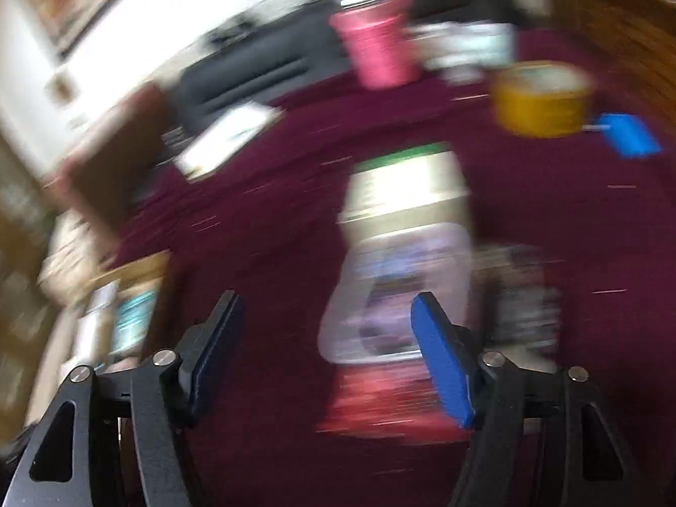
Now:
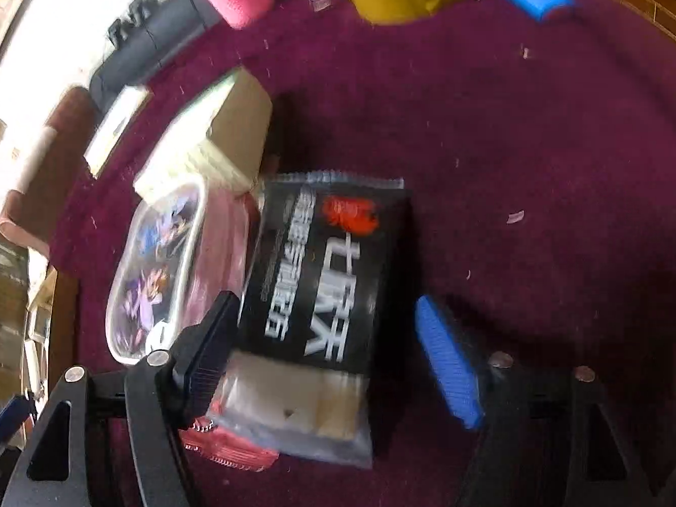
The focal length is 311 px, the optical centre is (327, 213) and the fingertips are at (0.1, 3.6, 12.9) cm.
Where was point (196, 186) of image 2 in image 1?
[460, 231]
